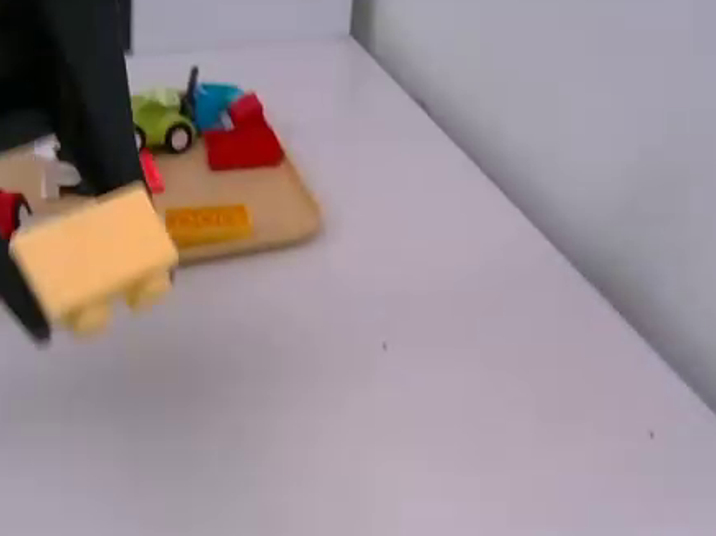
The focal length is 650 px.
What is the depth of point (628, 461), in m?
0.379
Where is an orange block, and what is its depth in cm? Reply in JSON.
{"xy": [210, 223], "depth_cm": 47.6}
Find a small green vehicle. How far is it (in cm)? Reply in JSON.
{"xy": [163, 120], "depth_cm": 56.7}
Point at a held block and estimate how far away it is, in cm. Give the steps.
Position in the image: (95, 256)
Endpoints: (34, 292), (166, 226)
Apparent size = √((166 − 34)² + (292 − 226)²) = 148 px
Actual size ≈ 3.4 cm
Depth = focal length × actual size / apparent size = 650 × 3.4 / 148 = 14.9 cm
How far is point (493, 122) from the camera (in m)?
0.614
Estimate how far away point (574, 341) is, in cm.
44.9
